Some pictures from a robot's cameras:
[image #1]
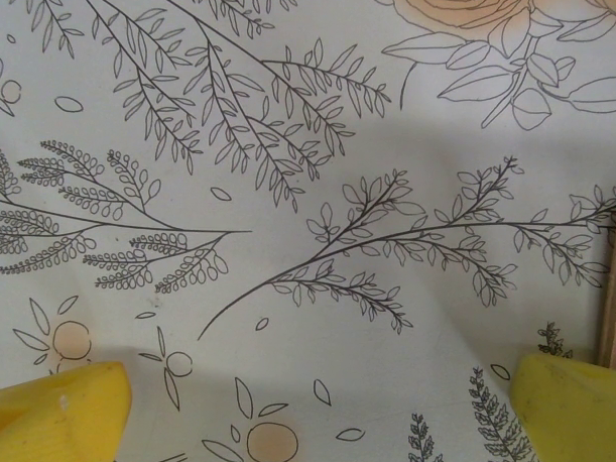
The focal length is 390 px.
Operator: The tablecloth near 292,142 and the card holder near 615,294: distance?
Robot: 8.3 cm
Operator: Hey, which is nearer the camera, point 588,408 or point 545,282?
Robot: point 588,408
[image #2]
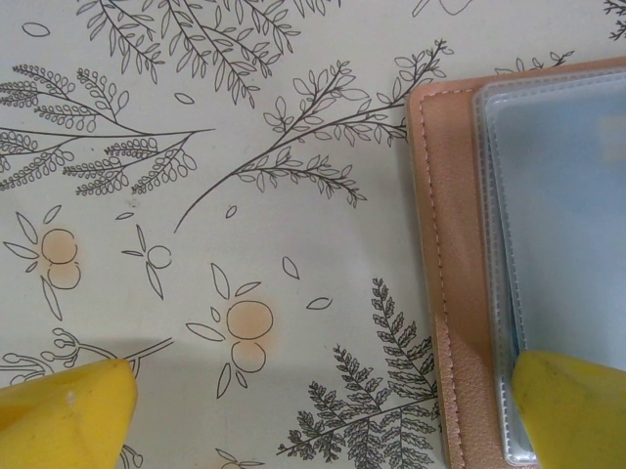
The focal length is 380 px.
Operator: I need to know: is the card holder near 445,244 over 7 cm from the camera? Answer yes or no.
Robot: yes
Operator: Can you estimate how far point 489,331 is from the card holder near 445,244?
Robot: 2.6 cm
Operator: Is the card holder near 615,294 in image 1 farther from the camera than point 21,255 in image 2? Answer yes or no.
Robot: no
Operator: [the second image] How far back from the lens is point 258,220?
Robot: 10.4 cm
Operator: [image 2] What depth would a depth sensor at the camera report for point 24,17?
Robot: 10.7 cm
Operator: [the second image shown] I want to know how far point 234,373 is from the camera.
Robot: 10.4 cm
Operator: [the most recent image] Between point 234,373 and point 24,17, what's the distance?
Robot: 11.7 cm
